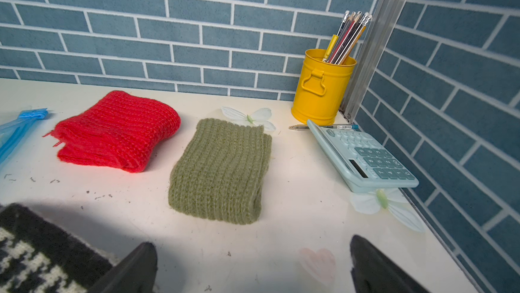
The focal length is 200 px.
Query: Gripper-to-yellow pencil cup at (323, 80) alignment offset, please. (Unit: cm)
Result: Go 13.3 cm right and 0.4 cm up.
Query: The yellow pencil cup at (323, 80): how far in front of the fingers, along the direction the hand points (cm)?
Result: About 29.5 cm.
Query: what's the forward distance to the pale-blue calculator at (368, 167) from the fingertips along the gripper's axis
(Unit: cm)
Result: Something like 17.8 cm.
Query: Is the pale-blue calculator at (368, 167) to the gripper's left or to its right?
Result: Right, I think.
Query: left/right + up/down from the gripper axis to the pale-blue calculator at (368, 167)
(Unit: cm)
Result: Move 17.5 cm right and 8.6 cm down.
